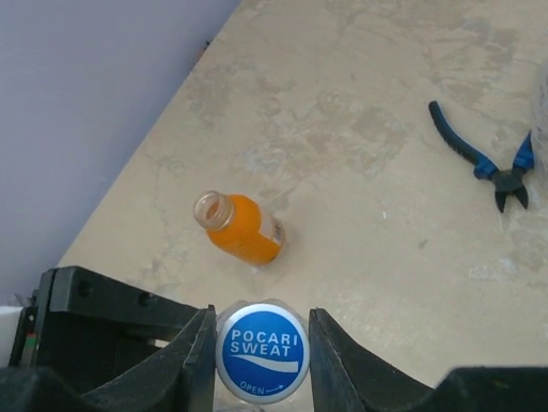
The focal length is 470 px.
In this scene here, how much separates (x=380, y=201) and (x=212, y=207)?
18.4 cm

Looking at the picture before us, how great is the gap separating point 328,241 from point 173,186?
0.876 ft

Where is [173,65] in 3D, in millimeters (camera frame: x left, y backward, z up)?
(166, -761, 230)

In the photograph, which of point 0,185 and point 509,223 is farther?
point 0,185

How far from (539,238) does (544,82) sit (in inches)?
6.67

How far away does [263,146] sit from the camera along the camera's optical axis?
2.039 feet

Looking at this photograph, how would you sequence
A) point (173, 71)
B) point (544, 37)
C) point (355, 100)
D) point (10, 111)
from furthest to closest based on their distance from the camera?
point (173, 71) → point (10, 111) → point (355, 100) → point (544, 37)

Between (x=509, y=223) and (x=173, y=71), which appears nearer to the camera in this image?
(x=509, y=223)

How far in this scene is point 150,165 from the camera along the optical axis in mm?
719

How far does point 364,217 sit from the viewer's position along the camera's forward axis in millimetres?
513

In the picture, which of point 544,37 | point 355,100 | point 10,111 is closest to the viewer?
point 544,37

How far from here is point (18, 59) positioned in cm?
60.4

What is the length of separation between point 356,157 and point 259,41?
278 millimetres

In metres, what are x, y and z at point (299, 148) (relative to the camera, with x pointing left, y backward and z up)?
(-0.032, -0.591, 0.073)

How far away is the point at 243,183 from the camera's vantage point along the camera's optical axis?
0.615 m

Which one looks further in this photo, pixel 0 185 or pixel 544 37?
pixel 0 185

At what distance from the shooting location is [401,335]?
0.448 metres

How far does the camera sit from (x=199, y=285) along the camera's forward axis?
587 millimetres

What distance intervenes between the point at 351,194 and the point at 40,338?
1.271 ft

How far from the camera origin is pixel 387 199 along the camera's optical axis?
0.508 metres

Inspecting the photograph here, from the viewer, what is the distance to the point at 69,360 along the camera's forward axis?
0.214 meters

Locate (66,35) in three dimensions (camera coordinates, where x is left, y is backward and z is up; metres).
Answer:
(0.285, -0.631, 0.233)

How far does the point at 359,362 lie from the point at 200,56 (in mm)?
762
